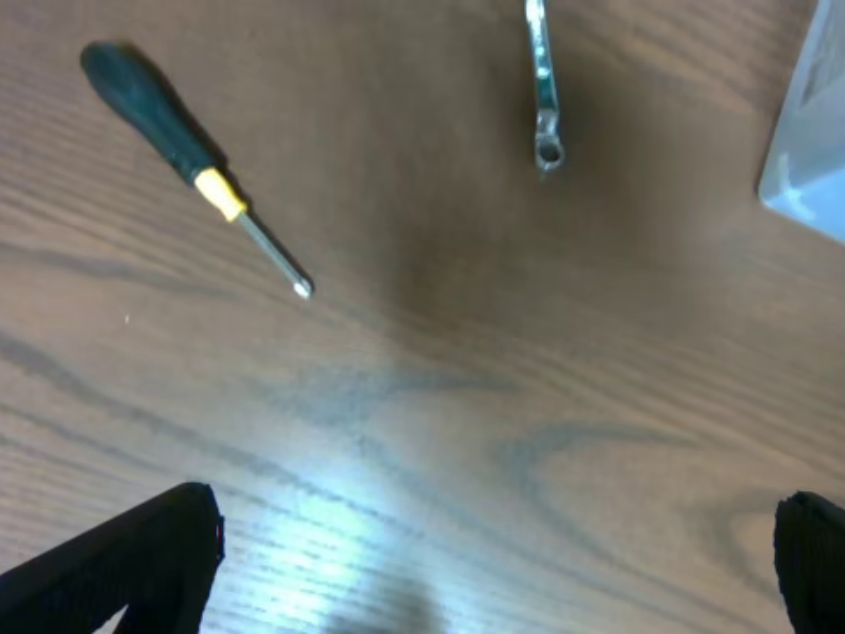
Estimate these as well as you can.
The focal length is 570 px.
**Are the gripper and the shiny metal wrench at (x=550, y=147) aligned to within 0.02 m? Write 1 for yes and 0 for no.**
0

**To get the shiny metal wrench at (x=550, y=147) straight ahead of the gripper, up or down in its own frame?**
up

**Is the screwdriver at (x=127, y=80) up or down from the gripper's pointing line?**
up

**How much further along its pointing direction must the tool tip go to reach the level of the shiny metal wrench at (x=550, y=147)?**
0.233 m

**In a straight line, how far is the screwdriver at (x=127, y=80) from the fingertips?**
0.274 m

